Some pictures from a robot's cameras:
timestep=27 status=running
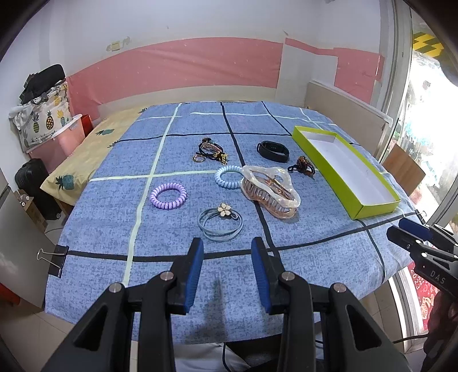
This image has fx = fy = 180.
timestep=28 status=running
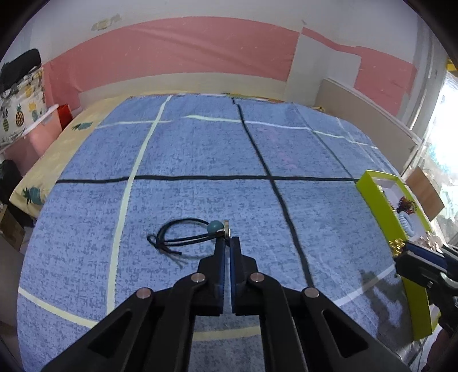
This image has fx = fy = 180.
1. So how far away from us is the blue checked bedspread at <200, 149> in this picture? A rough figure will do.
23 cm
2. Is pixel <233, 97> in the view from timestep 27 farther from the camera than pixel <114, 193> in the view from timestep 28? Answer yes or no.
yes
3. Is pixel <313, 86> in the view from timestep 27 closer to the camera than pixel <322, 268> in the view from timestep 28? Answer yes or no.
no
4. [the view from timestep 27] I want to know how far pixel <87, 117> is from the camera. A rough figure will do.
112 cm
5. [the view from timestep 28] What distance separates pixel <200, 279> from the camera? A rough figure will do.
7 cm
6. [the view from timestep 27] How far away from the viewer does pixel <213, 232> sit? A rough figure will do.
20 cm
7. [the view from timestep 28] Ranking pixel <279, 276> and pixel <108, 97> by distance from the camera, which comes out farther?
pixel <108, 97>
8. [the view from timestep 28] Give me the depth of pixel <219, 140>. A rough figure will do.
25 cm
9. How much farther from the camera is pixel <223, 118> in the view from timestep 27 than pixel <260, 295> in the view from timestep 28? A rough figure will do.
41 cm
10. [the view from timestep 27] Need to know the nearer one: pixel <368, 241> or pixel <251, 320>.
pixel <251, 320>
